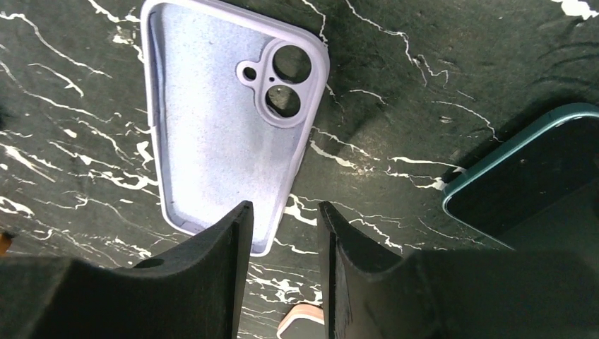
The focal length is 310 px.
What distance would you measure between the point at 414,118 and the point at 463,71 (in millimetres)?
26

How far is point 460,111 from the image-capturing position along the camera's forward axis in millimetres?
126

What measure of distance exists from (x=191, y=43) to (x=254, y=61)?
1.09 inches

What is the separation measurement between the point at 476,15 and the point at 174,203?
19.0 cm

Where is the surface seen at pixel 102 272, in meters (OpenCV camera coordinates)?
(-0.026, 0.013, 0.040)

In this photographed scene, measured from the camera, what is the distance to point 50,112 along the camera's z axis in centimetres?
17.5

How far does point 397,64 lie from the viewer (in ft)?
0.389

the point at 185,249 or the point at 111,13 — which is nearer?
the point at 185,249

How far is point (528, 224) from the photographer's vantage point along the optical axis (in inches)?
5.80

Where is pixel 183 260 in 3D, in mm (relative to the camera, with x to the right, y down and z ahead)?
(-29, 22, 77)

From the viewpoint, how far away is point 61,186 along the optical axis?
0.227 m

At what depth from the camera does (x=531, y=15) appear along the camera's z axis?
9.9cm

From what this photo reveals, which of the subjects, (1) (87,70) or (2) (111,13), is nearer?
(2) (111,13)

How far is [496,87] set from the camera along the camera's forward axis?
0.117 meters

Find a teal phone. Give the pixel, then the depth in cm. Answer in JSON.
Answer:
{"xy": [529, 177], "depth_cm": 12.8}

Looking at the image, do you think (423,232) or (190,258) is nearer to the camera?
(190,258)

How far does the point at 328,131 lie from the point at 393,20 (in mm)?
54

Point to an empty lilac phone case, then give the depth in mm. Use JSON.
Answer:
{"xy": [220, 140], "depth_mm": 158}

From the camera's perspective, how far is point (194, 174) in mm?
180
